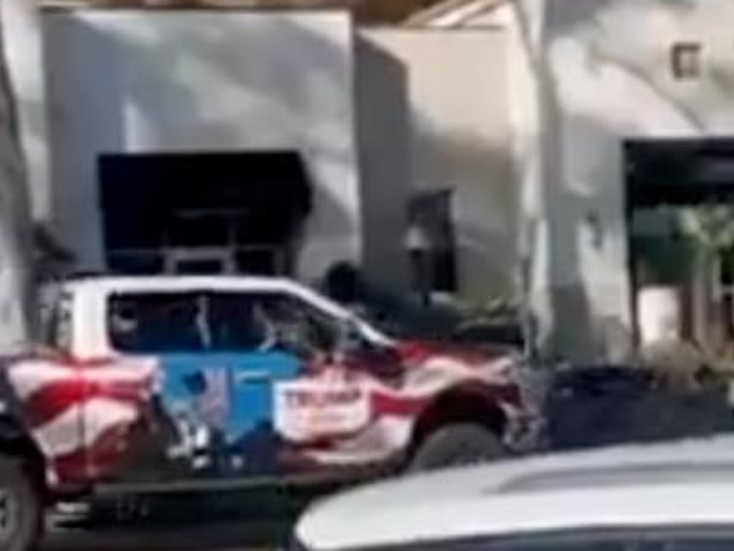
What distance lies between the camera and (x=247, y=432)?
1811cm

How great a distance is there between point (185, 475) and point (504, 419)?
92.6 inches

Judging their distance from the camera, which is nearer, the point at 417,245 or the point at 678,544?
the point at 678,544

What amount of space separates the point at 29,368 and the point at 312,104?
20095 millimetres

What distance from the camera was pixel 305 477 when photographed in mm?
18388

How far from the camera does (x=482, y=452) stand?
18555mm

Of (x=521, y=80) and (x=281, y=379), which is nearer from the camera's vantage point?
(x=281, y=379)

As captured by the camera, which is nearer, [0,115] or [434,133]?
[0,115]

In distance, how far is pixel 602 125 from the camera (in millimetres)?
38553

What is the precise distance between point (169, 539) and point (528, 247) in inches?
785

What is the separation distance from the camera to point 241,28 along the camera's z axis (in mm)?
36845

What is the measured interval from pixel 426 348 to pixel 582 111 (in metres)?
19.9

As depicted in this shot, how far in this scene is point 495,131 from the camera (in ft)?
130

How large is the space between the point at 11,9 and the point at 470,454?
1739cm

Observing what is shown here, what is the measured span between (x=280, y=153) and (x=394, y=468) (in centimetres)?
1883

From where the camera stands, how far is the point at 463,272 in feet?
129

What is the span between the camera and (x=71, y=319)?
18.3m

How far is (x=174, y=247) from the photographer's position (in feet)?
121

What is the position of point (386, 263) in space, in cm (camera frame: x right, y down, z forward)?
(28, -17, 3901)

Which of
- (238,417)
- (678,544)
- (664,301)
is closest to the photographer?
(678,544)

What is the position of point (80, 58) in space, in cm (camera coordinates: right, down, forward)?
(-376, -285, 3592)

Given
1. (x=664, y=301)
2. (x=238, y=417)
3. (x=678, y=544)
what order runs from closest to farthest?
(x=678, y=544) < (x=238, y=417) < (x=664, y=301)

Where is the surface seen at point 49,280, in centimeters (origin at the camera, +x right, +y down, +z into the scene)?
(-250, 4, 2153)
